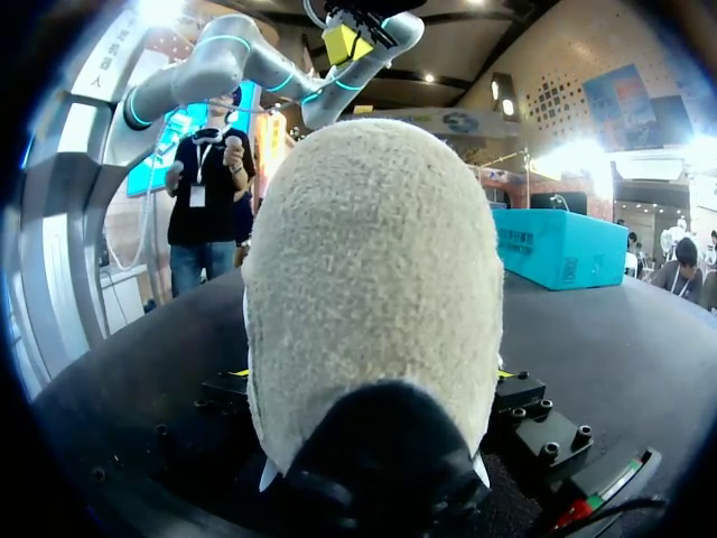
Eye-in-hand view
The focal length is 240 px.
depth at point (236, 333)	205 mm
farther item, point (196, 362) vs point (531, 326)	point (531, 326)
depth at point (229, 385)	66 mm
front-most of point (329, 344), point (486, 110)	point (329, 344)
sensor-to-point (226, 389) distance	63 mm
